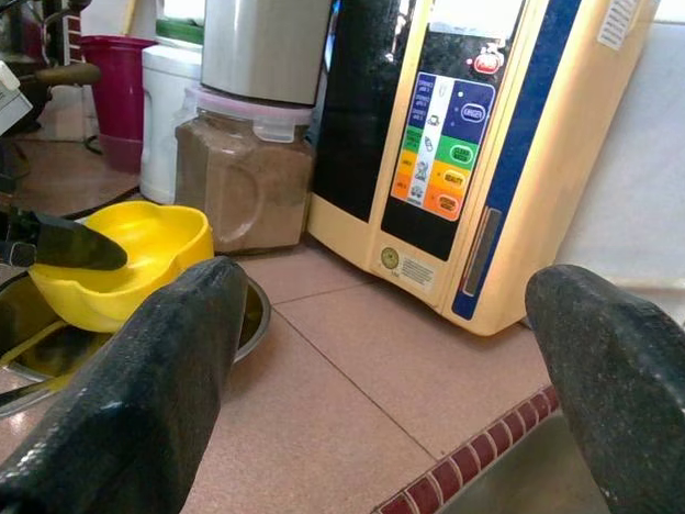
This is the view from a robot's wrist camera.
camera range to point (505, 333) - 39 centimetres.
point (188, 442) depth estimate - 7 centimetres.
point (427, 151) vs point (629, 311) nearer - Point (629, 311).
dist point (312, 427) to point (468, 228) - 18 centimetres.
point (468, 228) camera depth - 33 centimetres.
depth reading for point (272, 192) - 41 centimetres.
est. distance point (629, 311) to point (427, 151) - 28 centimetres.
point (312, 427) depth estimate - 25 centimetres.
